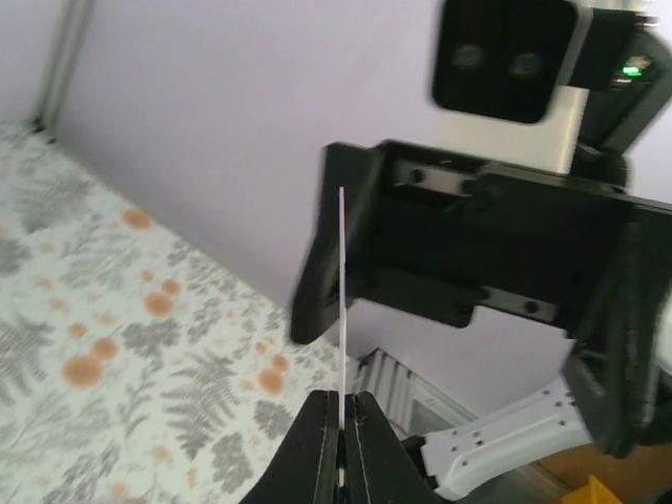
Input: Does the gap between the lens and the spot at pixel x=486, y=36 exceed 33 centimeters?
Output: no
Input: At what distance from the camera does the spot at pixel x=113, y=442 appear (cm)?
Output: Roughly 48.5 centimeters from the viewpoint.
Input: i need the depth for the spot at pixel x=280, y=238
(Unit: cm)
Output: I'd estimate 79.4 centimeters.
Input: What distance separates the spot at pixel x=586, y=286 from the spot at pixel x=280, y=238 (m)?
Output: Roughly 0.648 meters.
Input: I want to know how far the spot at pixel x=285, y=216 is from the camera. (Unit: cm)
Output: It's about 77.5 centimeters away.
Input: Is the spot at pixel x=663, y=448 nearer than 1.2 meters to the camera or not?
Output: yes
